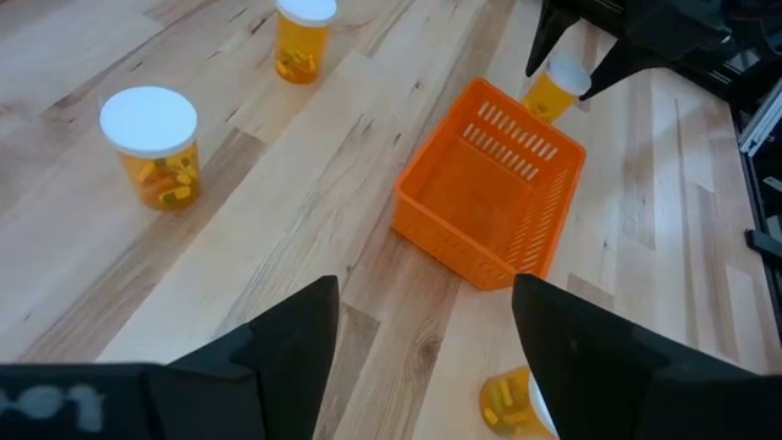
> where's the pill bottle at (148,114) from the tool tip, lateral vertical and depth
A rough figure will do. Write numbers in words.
fourteen centimetres left, four centimetres up and twelve centimetres forward
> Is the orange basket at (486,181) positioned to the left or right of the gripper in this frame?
right
